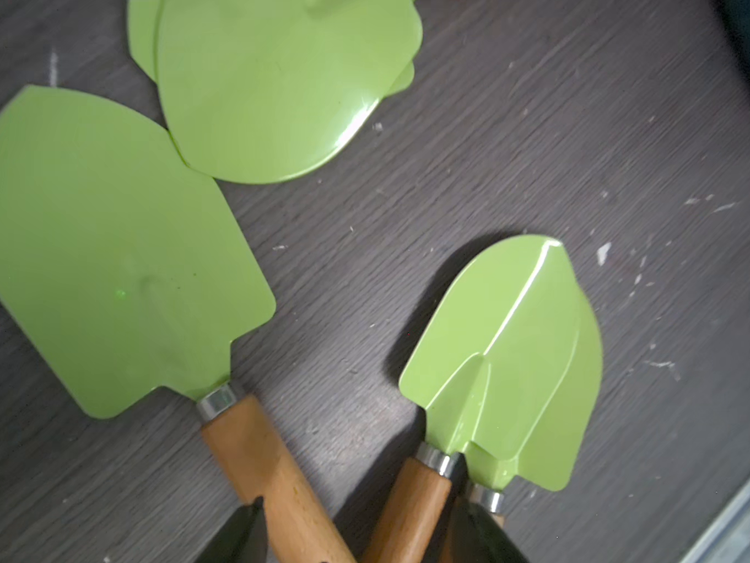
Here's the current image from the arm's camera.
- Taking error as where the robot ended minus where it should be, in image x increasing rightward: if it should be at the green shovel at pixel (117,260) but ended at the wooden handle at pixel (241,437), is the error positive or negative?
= positive
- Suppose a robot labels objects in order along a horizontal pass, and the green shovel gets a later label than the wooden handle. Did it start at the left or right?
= right
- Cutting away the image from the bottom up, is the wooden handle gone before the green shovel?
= yes
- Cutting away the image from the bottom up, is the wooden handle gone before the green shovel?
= yes
